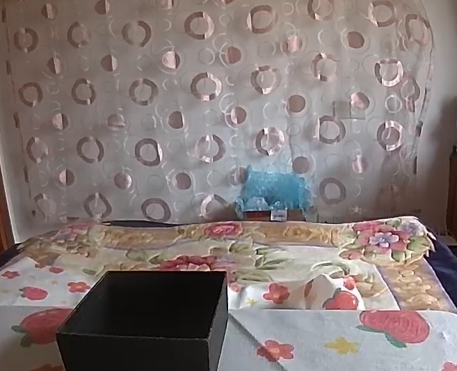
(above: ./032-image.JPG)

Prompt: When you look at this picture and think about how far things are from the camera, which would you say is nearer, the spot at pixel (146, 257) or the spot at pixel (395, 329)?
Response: The spot at pixel (395, 329).

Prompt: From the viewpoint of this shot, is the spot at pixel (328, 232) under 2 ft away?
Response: No.

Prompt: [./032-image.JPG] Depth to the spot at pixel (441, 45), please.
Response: 6.6 ft.

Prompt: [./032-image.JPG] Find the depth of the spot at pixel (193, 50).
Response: 6.9 ft.

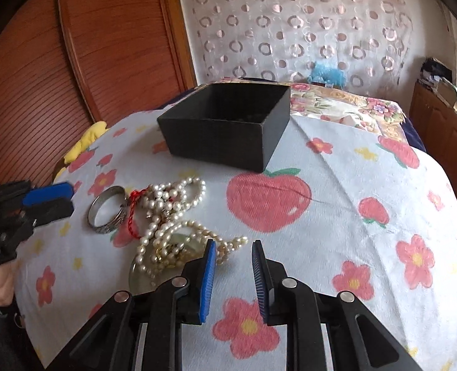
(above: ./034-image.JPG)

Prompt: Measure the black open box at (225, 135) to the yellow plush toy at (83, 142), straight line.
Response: 2.0 ft.

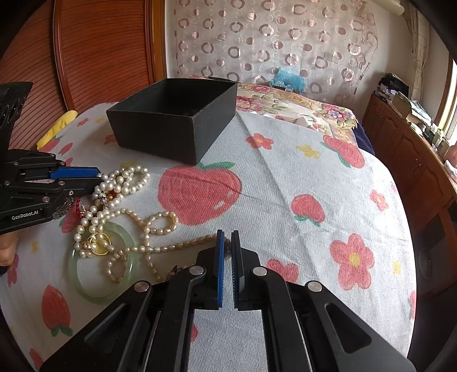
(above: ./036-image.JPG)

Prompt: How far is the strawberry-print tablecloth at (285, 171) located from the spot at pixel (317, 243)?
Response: 0.3 ft.

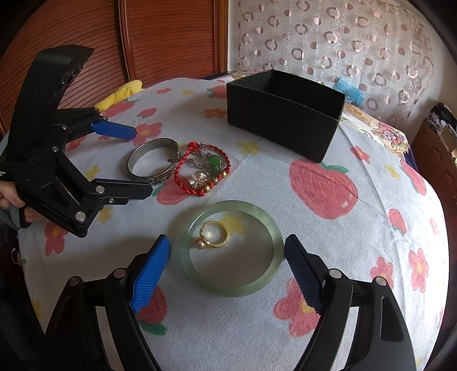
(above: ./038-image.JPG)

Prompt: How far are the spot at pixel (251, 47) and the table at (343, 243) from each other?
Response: 7.5 ft.

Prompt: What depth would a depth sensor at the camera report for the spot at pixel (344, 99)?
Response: 0.6 ft.

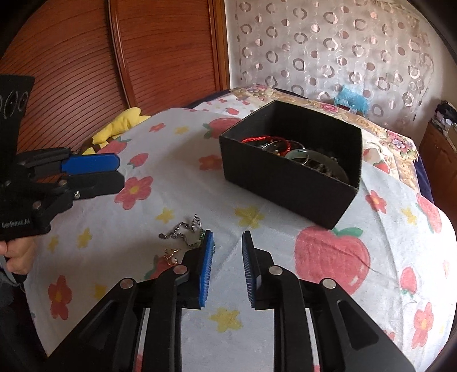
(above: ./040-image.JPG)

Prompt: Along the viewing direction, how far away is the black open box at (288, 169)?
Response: 0.4 ft.

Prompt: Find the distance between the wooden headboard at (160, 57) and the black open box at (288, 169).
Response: 3.2 ft.

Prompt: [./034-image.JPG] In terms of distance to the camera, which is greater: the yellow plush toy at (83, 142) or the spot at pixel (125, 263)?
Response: The yellow plush toy at (83, 142).

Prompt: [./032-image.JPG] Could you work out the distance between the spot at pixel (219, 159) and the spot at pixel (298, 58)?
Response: 2.2 ft.

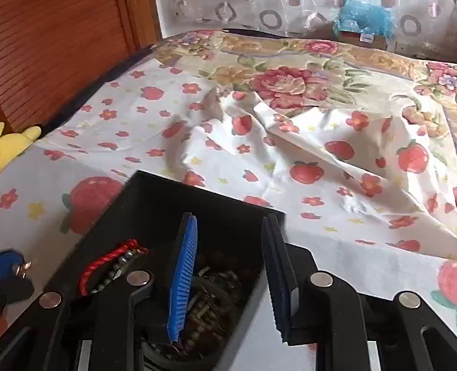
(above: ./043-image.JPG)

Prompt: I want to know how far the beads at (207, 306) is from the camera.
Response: 0.6 ft.

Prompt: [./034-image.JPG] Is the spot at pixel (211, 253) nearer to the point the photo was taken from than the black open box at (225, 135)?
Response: Yes.

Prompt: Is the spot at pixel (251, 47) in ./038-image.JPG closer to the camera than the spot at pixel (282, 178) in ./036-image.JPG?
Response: No.

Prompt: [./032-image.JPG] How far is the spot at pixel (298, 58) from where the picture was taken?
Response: 6.9 ft.

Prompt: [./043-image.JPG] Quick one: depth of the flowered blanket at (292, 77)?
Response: 3.2 ft.

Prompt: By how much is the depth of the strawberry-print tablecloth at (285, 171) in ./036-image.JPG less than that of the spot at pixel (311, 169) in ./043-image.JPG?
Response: 1.5 ft.

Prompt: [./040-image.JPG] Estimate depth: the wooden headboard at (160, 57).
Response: 2.2 ft.

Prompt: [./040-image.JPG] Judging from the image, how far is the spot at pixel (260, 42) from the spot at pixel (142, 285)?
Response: 7.3 ft.

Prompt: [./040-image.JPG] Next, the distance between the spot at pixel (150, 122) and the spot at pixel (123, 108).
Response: 1.9 ft.

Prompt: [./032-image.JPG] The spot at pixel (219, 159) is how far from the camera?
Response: 7.3 ft.

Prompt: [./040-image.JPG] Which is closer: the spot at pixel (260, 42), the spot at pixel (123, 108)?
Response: The spot at pixel (123, 108).

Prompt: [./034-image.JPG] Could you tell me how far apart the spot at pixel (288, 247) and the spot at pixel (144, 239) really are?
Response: 0.4 ft.

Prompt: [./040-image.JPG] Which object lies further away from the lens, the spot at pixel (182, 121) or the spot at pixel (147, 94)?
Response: The spot at pixel (147, 94).

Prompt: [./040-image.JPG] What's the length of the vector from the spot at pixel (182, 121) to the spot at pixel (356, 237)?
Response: 1.1 ft.

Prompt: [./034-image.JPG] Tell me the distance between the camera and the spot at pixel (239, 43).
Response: 5.3 ft.

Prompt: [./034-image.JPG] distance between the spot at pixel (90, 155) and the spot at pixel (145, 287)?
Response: 1.0 ft.

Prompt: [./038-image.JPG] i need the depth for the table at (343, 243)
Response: 0.4 ft.

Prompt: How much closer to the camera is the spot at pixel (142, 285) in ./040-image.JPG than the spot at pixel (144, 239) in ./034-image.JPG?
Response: 0.2 ft.

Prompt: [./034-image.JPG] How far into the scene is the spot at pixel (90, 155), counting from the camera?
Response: 1.0 ft.

